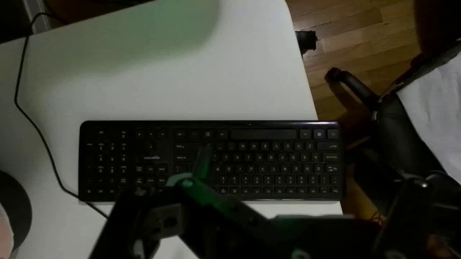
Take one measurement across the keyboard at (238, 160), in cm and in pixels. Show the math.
True span ≈ 44.8 cm
Edge pixels: (78, 161), (342, 160)
Span in the image = sqrt((342 - 78)^2 + (161 - 160)^2) = 264 px
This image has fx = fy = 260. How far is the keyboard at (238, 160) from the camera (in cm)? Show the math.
Distance from the camera = focal length * true span / span in the image = 260 * 44.8 / 264 = 44.1 cm
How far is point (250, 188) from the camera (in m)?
0.449
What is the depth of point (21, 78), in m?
0.457
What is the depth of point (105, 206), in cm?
47.1
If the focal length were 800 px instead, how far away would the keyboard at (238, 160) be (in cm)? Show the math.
Distance from the camera = focal length * true span / span in the image = 800 * 44.8 / 264 = 135.8 cm
